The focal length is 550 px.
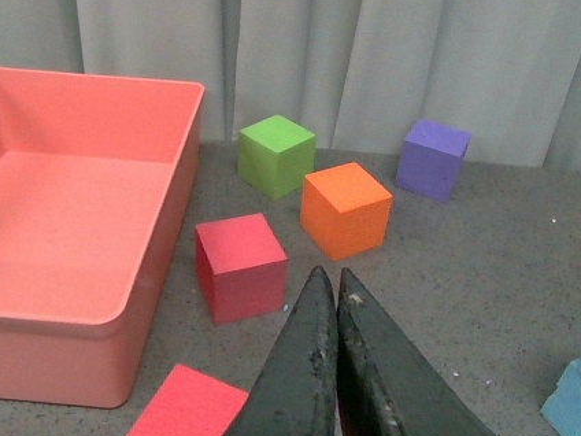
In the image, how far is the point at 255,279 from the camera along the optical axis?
0.433m

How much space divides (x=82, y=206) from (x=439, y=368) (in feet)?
1.227

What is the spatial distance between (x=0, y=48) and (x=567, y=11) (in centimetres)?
63.3

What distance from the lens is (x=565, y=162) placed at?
0.707 metres

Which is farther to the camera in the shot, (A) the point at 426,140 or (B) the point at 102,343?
(A) the point at 426,140

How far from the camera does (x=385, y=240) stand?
55.5cm

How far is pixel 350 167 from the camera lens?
0.546 metres

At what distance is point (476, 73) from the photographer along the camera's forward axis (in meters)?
0.632

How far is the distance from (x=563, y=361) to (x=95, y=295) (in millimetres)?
390

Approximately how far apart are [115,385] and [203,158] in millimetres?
341

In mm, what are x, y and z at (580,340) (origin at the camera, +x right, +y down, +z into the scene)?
(244, 103, 472)

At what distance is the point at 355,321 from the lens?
0.277 ft

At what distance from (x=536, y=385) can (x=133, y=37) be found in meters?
0.535

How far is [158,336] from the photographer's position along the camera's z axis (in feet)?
1.428

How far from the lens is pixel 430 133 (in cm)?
61.2

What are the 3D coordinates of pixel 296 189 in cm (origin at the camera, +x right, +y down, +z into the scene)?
(0.7, -3.2, 61.2)

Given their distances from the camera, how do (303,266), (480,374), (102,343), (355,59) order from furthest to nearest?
(355,59) → (303,266) → (480,374) → (102,343)

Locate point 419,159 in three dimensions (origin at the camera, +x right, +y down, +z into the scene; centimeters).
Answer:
(14.2, -6.5, 60.4)

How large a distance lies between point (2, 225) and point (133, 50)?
249 mm

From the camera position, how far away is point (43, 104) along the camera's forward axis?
1.935 ft

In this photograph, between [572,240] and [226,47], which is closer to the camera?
[572,240]

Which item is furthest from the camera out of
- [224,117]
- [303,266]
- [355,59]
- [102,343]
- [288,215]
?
[224,117]

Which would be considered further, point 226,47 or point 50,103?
point 226,47
